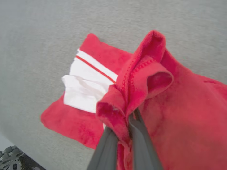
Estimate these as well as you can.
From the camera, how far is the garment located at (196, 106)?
approximately 13.8 cm
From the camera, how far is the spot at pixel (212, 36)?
approximately 15.9 cm
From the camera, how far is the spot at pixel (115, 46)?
approximately 19.5 cm
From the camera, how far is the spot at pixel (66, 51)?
approximately 21.9 cm
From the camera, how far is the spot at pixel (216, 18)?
approximately 16.6 cm
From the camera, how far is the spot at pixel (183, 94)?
approximately 14.4 cm
